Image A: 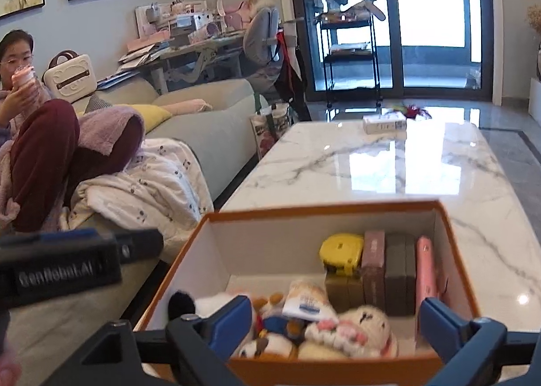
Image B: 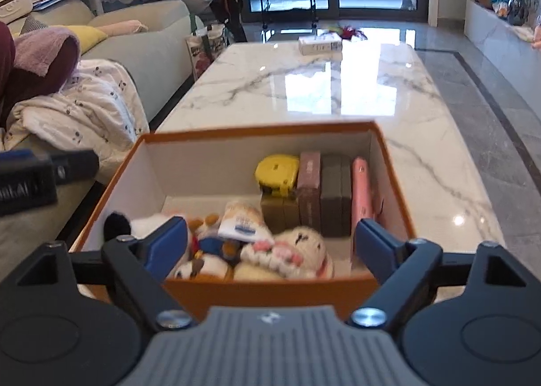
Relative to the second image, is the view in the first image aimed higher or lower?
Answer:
higher
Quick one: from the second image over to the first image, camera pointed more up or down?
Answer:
up
